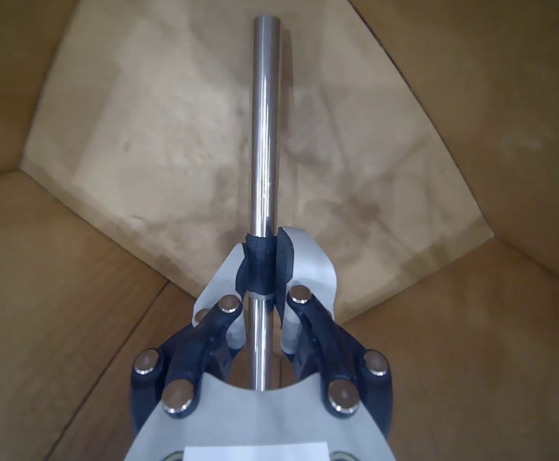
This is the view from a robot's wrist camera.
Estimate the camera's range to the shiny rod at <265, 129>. 10.3 centimeters
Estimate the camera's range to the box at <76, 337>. 12.8 centimeters
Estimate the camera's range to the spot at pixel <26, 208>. 15.2 centimeters
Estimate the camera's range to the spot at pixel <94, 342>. 13.3 centimeters
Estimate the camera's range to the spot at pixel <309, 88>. 12.5 centimeters
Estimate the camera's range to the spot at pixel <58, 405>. 10.2 centimeters
